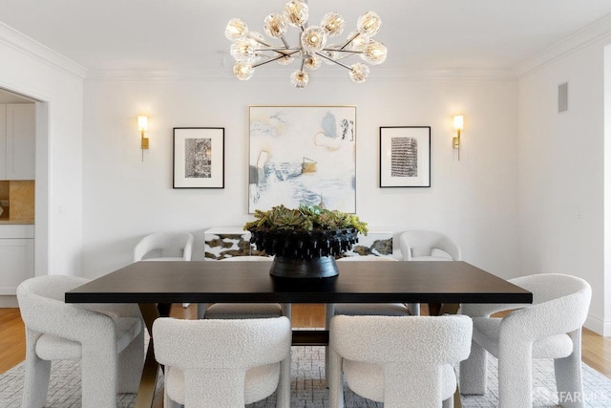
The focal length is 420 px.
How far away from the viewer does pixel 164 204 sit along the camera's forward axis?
187 inches

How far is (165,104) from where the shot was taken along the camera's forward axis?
474 cm

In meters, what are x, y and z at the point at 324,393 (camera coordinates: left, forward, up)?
(-0.11, 2.55, -1.13)

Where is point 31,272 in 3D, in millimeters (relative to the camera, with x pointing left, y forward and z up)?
(2861, 4426, -716)

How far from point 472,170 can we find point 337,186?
1.52 m

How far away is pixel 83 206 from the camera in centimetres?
476

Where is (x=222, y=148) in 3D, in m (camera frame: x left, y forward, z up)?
(0.91, 4.70, 0.61)

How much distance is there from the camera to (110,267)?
4.79 meters

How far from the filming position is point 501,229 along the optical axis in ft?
15.6

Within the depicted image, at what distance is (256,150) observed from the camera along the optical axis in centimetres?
470

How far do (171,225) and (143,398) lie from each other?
2.88m

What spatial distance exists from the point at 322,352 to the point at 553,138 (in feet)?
9.86

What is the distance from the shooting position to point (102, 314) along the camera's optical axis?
77.3 inches

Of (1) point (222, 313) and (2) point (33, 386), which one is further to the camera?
(1) point (222, 313)

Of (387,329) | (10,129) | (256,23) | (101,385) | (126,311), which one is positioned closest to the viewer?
(387,329)

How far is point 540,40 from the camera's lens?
12.6ft

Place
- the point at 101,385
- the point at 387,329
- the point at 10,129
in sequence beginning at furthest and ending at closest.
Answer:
the point at 10,129
the point at 101,385
the point at 387,329

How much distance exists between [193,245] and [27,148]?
208cm

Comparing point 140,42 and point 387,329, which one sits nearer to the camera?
point 387,329

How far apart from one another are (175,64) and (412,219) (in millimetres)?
3068

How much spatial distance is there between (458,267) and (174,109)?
140 inches

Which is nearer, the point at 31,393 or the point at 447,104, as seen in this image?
the point at 31,393

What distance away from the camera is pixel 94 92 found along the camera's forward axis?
475cm
